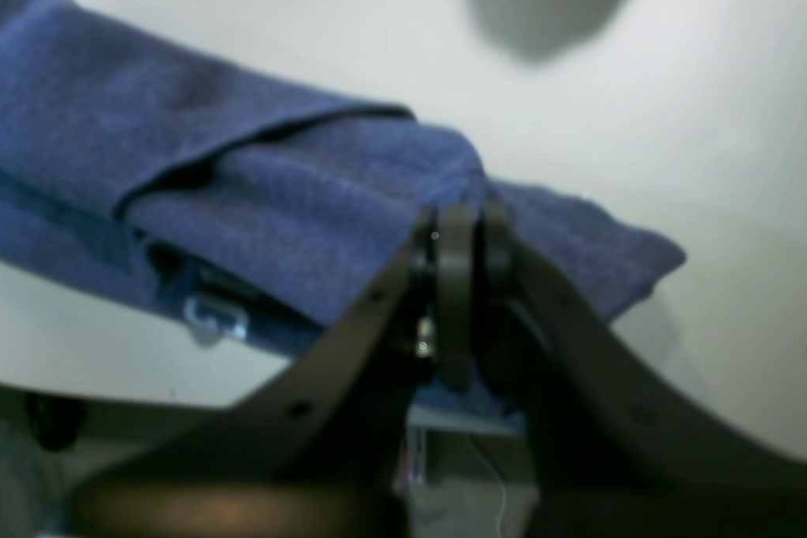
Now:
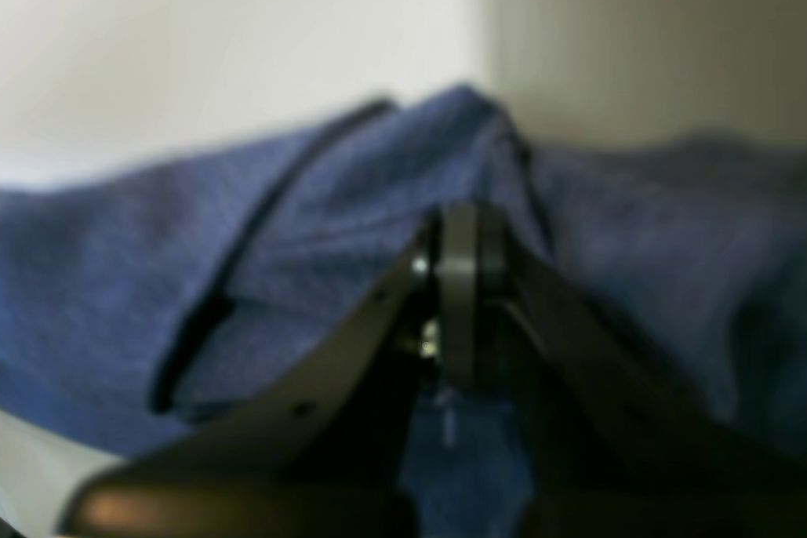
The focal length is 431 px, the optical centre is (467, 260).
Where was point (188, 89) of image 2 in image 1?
out of view
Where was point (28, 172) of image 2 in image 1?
out of view
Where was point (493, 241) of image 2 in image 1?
on the gripper
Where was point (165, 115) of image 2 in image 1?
out of view
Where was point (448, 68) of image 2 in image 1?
out of view
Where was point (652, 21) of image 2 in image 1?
out of view
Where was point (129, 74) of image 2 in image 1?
out of view
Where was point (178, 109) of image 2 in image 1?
out of view
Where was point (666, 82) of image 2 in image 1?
out of view
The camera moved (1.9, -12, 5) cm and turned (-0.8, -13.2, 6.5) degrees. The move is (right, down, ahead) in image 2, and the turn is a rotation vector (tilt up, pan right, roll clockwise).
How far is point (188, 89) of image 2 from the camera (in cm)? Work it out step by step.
Match in image 1: out of view, so can't triangulate
Depth by eye ≈ 18.4 cm
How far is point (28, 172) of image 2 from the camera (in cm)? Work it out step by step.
Match in image 1: out of view, so can't triangulate
Depth by eye ≈ 23.2 cm
